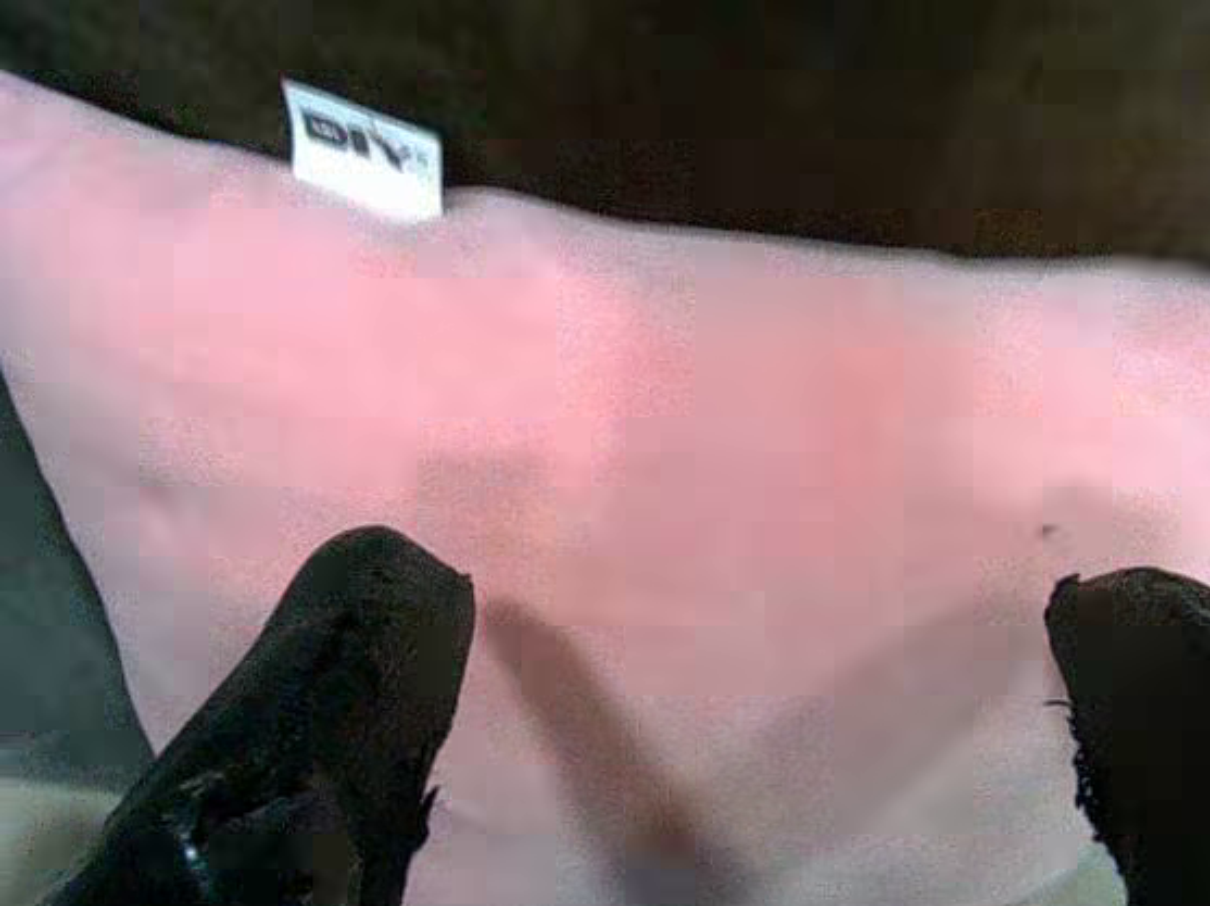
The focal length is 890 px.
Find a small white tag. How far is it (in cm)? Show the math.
Pixel: (379, 161)
Opposite edges: (292, 131), (441, 186)
Size in the image = √((441 − 292)² + (186 − 131)²) = 159 px
True size ≈ 2.5 cm
Distance from the camera = focal length × true size ÷ size in the image = 890 × 2.5 ÷ 159 = 14.0 cm
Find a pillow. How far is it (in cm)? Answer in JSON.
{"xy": [765, 494], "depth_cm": 13.3}
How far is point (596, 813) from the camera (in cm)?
15.8
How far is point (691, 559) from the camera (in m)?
0.137
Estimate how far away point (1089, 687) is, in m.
0.097
